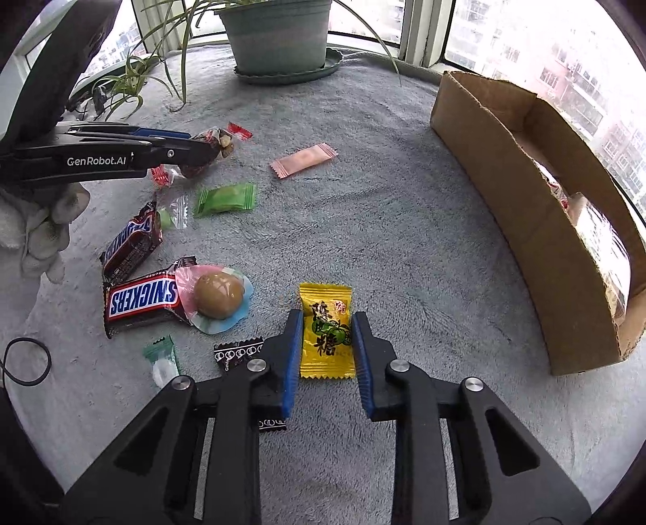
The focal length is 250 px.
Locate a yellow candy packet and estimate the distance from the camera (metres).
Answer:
(326, 329), 0.114 metres

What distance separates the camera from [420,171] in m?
0.176

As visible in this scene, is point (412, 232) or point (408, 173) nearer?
point (412, 232)

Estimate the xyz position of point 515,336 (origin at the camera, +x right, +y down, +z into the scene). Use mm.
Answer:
(121, 52, 117)

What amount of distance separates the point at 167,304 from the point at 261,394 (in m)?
0.085

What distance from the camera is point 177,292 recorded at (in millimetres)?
123

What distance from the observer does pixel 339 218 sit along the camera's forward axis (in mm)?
156

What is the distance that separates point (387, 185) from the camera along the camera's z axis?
6.64 inches

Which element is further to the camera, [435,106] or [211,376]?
[435,106]

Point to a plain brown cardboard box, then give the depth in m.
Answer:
[525, 210], 0.118 m

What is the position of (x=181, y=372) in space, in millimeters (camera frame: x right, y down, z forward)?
(-81, 66, 112)

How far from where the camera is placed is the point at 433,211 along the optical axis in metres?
0.159

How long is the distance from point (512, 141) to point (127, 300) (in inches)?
9.97

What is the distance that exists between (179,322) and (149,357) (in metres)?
0.032

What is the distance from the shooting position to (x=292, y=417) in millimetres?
104

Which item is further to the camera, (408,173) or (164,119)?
(164,119)

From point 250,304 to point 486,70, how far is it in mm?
430

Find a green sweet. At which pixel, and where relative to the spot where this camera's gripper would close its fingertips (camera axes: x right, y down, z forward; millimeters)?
(226,200), offset (-68, -74, 31)

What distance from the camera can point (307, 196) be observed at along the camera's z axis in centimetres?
16.5

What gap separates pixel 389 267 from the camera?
0.462 feet

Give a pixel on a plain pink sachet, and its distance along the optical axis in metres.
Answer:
[304, 160], 0.179 metres

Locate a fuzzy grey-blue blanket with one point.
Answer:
(384, 210)
